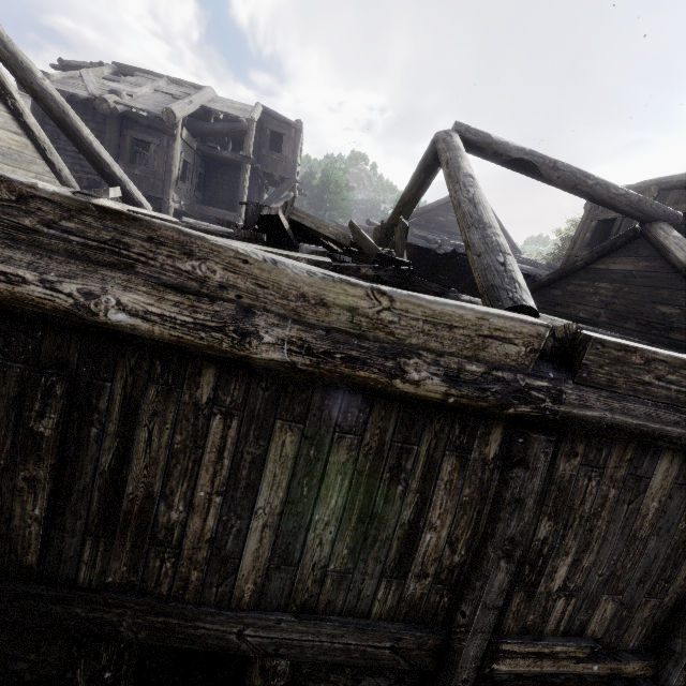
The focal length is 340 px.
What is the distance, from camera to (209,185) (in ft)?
61.1

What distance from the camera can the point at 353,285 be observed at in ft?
8.09

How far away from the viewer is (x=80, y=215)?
2197mm

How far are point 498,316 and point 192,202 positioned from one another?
715 inches

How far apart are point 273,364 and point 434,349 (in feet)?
3.99

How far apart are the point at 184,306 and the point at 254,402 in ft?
2.80

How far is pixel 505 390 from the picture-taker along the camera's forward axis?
267cm

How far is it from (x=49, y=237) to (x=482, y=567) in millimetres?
4118

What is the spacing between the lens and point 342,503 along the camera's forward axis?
2828 mm

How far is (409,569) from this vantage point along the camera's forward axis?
3.01 meters

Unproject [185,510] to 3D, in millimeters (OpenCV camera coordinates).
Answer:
(-1235, 1319, 2697)

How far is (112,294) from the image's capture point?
7.29 feet

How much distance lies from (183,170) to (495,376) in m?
17.5

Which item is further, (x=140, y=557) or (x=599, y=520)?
(x=599, y=520)

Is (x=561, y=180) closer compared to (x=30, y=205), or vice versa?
(x=30, y=205)

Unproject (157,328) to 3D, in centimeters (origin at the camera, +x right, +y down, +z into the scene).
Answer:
(-125, -10, 230)

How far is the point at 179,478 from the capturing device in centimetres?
265

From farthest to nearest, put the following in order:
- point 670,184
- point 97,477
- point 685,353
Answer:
point 670,184 → point 685,353 → point 97,477

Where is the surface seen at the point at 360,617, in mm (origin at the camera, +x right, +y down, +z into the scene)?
(158, 2459, 3068)

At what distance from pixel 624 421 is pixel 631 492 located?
796 mm

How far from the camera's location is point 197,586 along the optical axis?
282 centimetres

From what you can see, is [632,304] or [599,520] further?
[632,304]

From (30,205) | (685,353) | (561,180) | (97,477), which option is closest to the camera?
(30,205)
